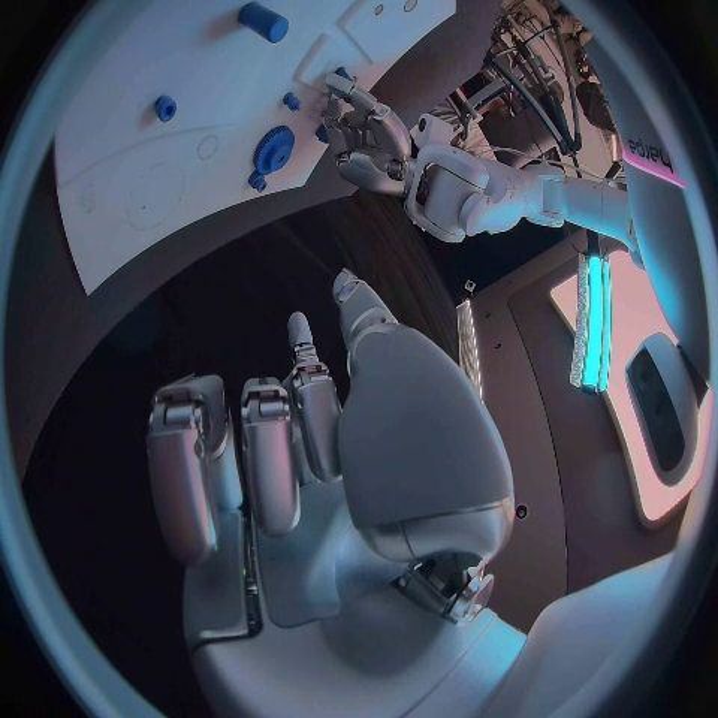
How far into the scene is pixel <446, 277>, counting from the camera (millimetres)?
approx. 2662 millimetres

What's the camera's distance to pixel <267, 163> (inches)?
approx. 8.1 inches

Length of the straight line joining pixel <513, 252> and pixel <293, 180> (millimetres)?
approx. 2984 millimetres

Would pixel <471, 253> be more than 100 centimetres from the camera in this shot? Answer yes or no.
yes

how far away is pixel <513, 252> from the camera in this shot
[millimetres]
approx. 2058 millimetres

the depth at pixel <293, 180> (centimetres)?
approx. 31.9 centimetres

